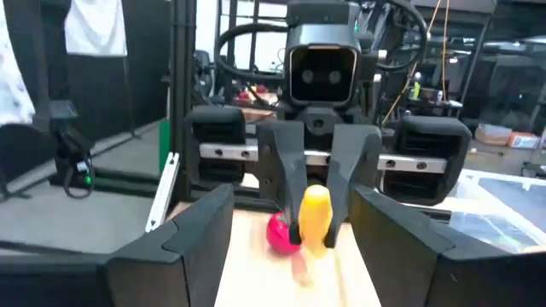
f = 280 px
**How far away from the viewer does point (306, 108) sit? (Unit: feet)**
0.7 ft

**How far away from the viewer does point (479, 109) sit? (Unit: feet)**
15.0 ft

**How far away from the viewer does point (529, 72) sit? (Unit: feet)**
14.3 ft

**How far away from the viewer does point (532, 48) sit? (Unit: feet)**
14.0 ft

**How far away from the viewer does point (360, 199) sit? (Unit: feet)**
0.3 ft

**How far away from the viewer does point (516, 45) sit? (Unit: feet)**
14.0 ft

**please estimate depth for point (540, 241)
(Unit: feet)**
1.0 ft

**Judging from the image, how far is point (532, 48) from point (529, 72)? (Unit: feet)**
1.2 ft

